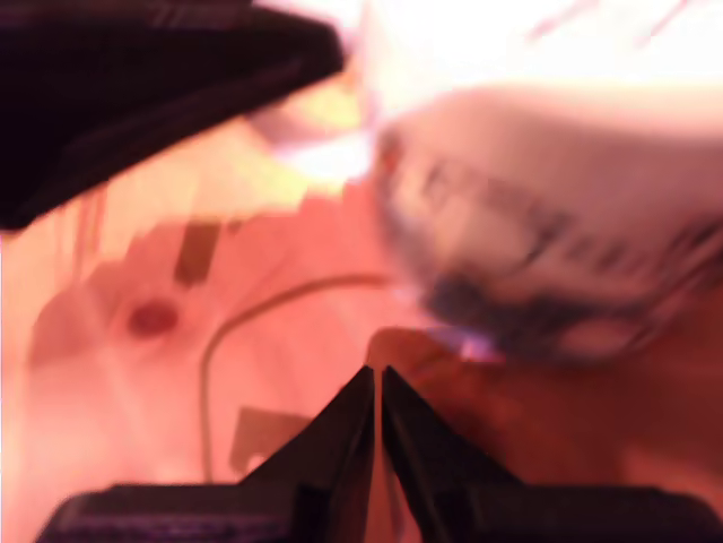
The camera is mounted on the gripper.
[INFO] sensor-to-point at [150, 510] distance: 5.4 centimetres
[INFO] sensor-to-point at [201, 295] distance: 19.9 centimetres
[INFO] sensor-to-point at [182, 373] distance: 19.4 centimetres
[INFO] sensor-to-point at [1, 277] distance: 26.3 centimetres
[INFO] sensor-to-point at [398, 353] distance: 15.7 centimetres
